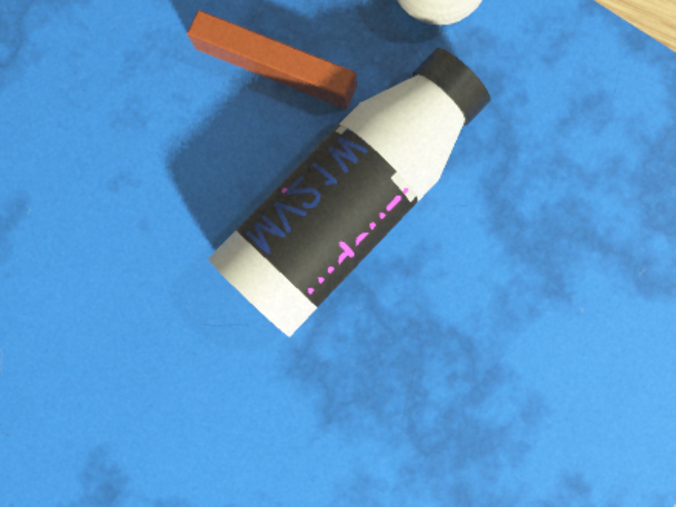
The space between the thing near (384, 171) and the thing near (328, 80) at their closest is 0.007m.
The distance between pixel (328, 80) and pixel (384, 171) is 0.051m.
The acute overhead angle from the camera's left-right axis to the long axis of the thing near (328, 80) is 23°.
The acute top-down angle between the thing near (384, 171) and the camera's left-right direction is 46°.
